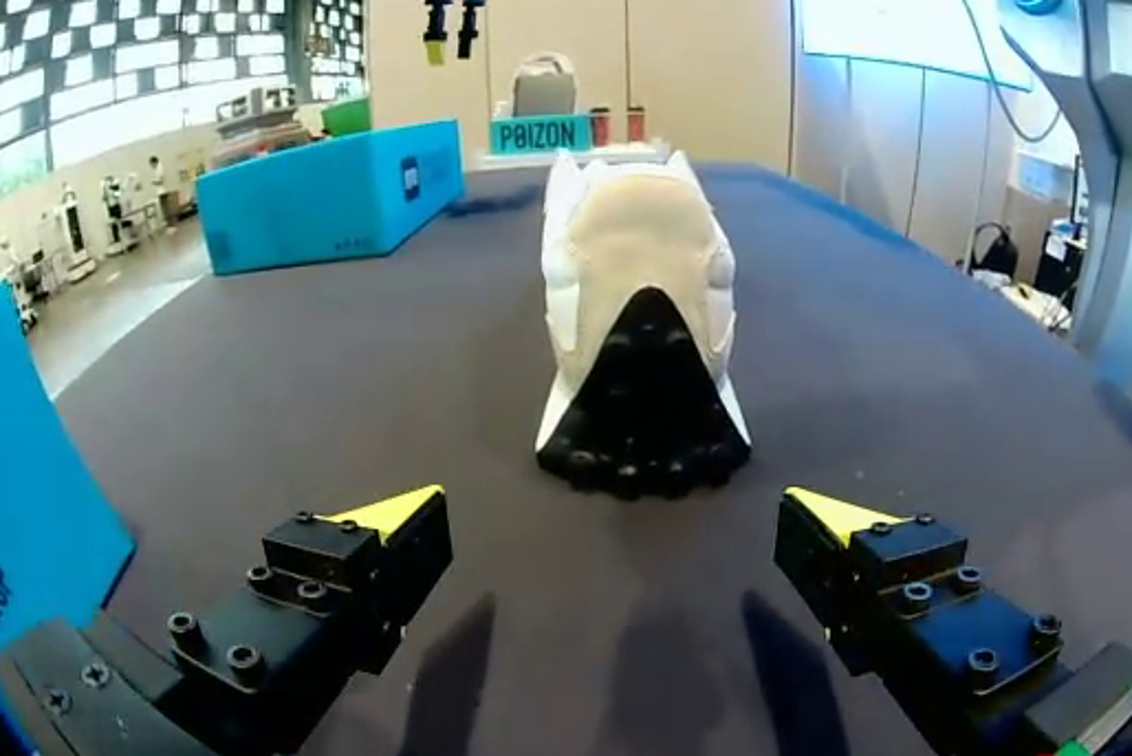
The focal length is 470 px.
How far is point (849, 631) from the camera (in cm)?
6.5
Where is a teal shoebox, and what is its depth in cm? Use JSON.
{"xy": [335, 199], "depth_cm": 43.9}
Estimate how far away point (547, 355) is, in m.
0.282
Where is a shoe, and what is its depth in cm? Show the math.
Position in the image: (644, 417)
Edges: (549, 327), (734, 323)
Apparent size = √((734 − 549)² + (327 − 323)²) = 185 px
Actual size ≈ 6.9 cm
Depth = focal length × actual size / apparent size = 470 × 6.9 / 185 = 17.5 cm
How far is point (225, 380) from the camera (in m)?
0.248
